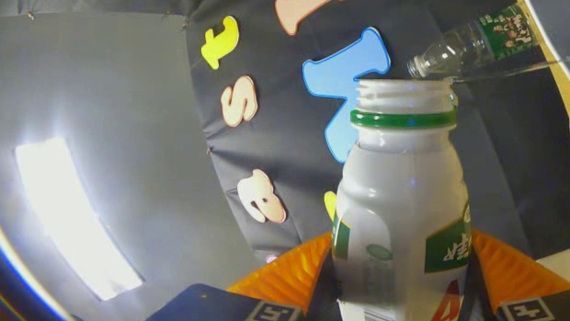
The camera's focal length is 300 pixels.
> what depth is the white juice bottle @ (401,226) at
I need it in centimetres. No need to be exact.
9
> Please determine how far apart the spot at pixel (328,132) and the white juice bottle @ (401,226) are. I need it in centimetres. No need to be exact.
84
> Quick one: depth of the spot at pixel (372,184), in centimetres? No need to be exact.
10
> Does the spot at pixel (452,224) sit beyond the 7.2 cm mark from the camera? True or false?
true
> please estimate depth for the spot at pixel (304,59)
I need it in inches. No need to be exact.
36
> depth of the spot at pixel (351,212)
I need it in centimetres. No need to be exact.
10
